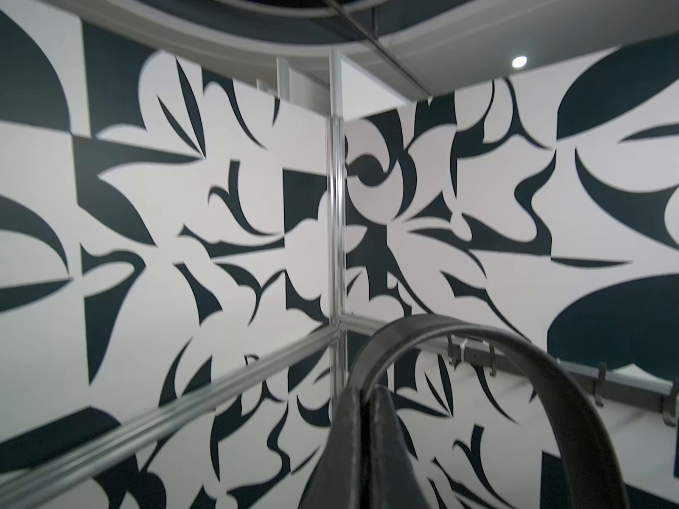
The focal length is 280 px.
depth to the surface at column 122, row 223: 0.415 metres
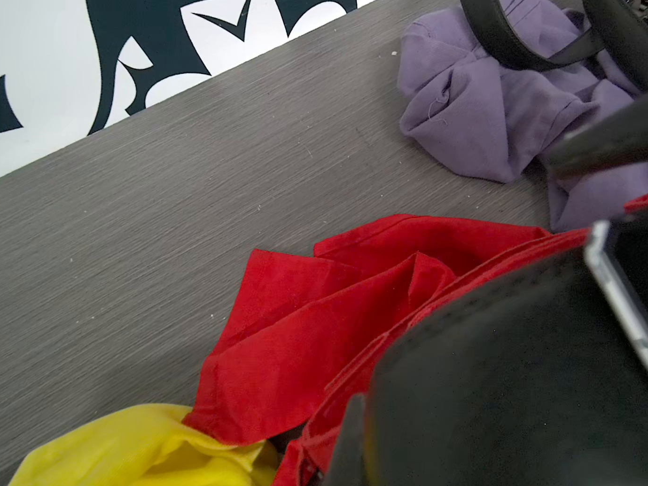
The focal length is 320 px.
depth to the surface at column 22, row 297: 0.371 metres
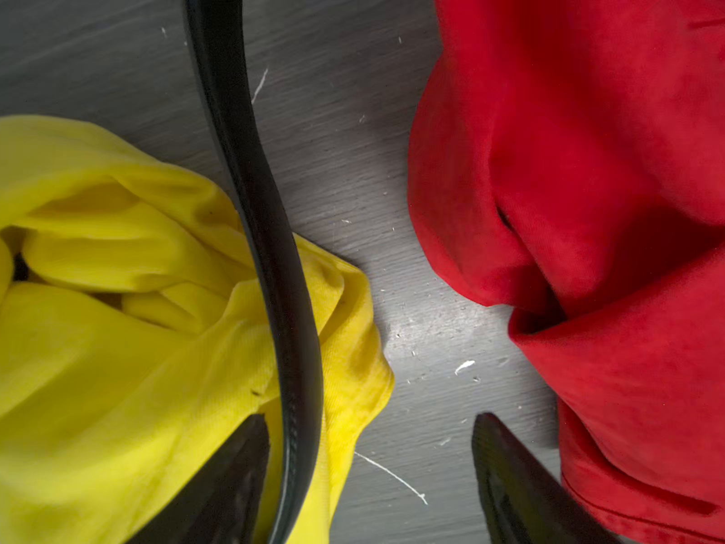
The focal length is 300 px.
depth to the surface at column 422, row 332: 0.205 metres
